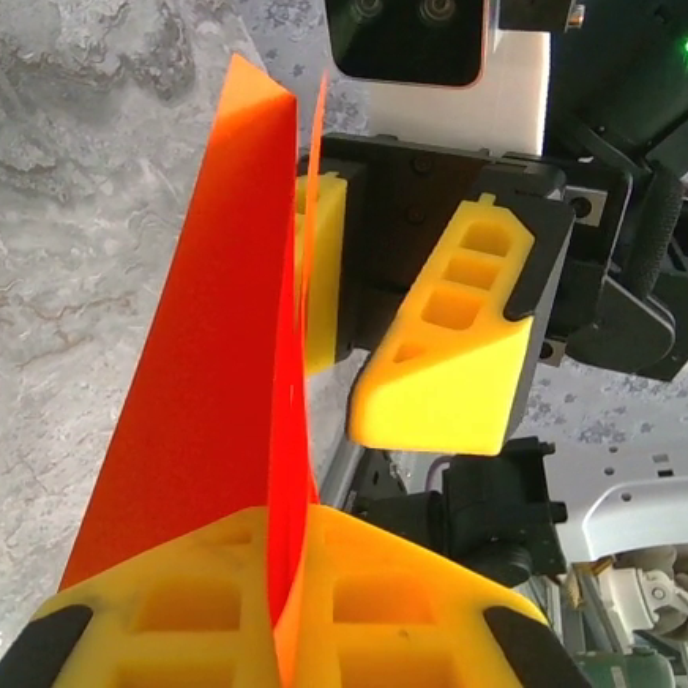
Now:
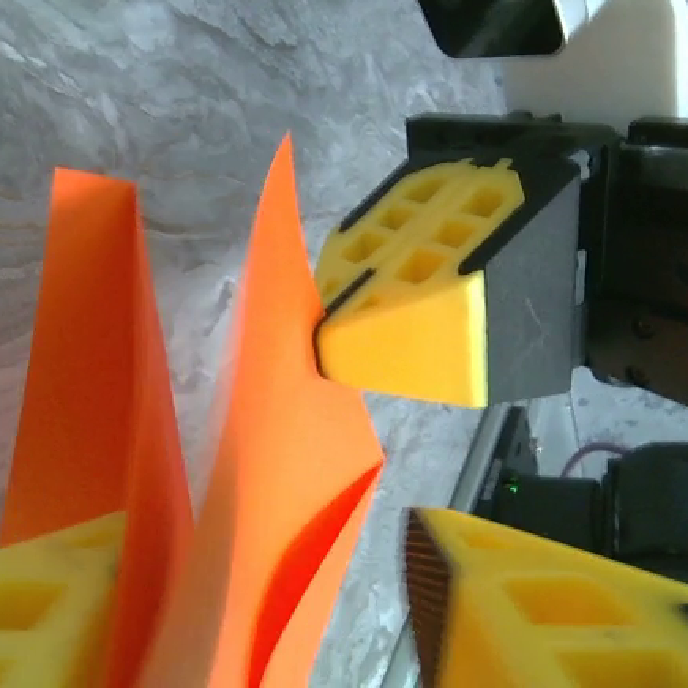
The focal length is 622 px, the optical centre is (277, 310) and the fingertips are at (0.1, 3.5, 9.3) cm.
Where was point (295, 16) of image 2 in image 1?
[52, 142]
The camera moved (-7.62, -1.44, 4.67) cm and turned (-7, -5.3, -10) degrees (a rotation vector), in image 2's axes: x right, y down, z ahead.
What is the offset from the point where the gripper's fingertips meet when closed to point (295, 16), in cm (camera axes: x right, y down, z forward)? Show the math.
In image 1: (52, 142)
Lens distortion: small
With the camera's turn undone = (52, 142) rotated by (7, 5.3, 10) degrees = (146, 30)
Shift in x = 146 - 295 = -149 px
Pixels from centre = 146 - 277 = -131 px
Depth = (focal length * move right - pixels from centre * move ahead) / shift = (622 * (-7.62) - (-131) * 4.67) / (-149) = (-4739.64 - (-611.77)) / (-149) = -4127.87 / (-149) = 27.7 cm
Right of the camera = (x - centre x) * depth / focal length = (295 - 277) * 27.7 / 622 = 0.8 cm
Down from the camera = (y - centre y) * depth / focal length = (16 - 310) * 27.7 / 622 = -13.1 cm
From the fingertips = (right, down, depth) - fingertips = (0.8, -13.1, 27.7) - (0.1, 3.5, 9.3) = (0.7, -16.6, 18.4) cm
Between the fingers? no
